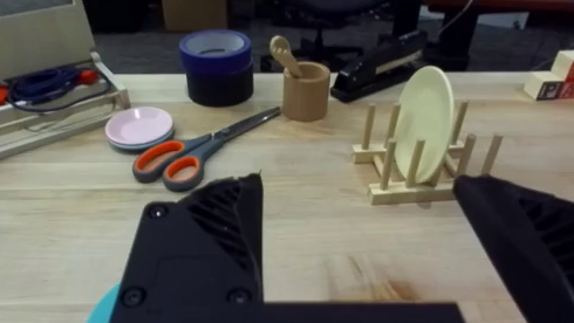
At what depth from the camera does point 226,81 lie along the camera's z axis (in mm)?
552

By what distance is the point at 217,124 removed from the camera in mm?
539

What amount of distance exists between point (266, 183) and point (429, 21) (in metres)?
2.905

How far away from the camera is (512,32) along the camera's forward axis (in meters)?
2.954

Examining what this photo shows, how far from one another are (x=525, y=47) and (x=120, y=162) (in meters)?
2.921

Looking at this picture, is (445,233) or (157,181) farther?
(157,181)

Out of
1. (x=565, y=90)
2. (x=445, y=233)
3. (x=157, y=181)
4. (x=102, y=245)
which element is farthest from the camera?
(x=565, y=90)

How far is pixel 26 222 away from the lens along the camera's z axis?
1.288ft

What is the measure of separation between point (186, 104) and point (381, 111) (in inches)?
10.31

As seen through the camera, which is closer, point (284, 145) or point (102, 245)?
point (102, 245)

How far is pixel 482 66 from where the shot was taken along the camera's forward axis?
251.5 cm

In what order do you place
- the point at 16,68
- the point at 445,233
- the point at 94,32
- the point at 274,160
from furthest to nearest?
the point at 94,32, the point at 16,68, the point at 274,160, the point at 445,233

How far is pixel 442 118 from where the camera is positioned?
0.386 m

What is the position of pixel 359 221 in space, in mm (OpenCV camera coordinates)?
(68, 57, 411)

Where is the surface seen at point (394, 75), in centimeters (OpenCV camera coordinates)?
(15.7, -12.7, 63.6)

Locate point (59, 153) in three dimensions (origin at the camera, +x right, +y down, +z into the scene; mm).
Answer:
(-264, -9, 479)

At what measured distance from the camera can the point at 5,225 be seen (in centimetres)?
38.9

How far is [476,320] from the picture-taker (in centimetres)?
33.3

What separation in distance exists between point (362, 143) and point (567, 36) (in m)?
3.106

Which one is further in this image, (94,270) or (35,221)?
(35,221)

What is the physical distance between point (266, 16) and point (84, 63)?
2.865m

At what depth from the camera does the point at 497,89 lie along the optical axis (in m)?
0.632

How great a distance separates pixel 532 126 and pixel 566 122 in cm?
4.9
